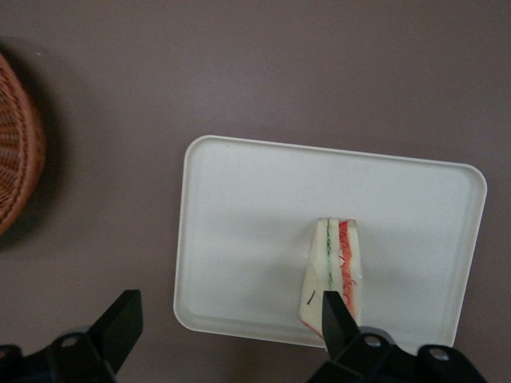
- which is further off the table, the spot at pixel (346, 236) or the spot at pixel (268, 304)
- The spot at pixel (346, 236).
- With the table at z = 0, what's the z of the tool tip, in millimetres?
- About 244 mm.
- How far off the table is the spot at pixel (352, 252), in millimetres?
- About 40 mm.
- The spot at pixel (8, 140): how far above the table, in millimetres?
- About 16 mm.
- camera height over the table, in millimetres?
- About 399 mm.
